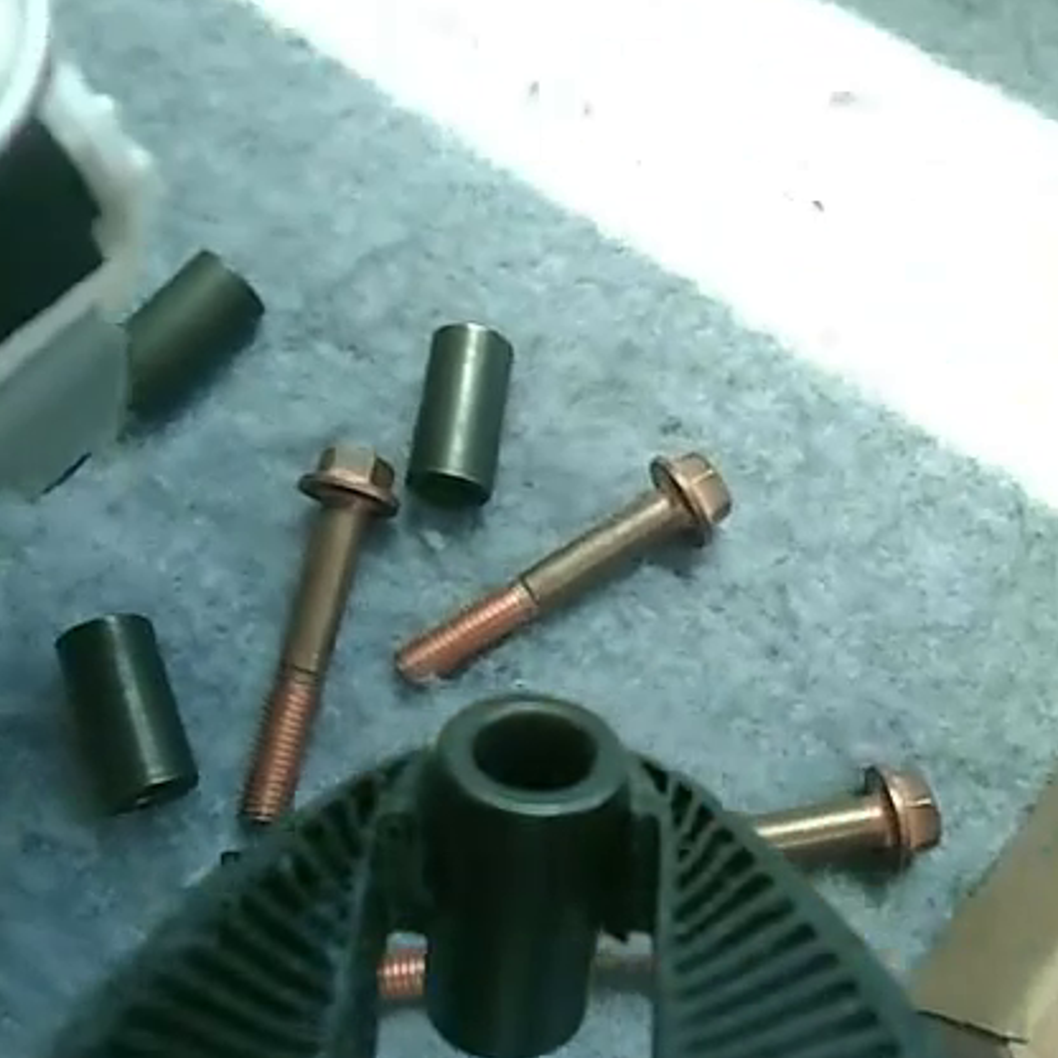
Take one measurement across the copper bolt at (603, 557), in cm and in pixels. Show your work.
Actual span ~ 6.8 cm
Edge pixels: (446, 675), (717, 473)
Span in pixels = sqrt((717 - 446)**2 + (675 - 473)**2) = 338 px
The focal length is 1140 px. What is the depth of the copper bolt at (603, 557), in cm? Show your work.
Depth = focal length * actual span / span in pixels = 1140 * 6.8 / 338 = 22.9 cm
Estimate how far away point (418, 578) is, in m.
0.237
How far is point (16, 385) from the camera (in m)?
0.129
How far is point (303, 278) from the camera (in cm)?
25.5
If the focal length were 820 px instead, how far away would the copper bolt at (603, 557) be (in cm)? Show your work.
Depth = focal length * actual span / span in pixels = 820 * 6.8 / 338 = 16.5 cm
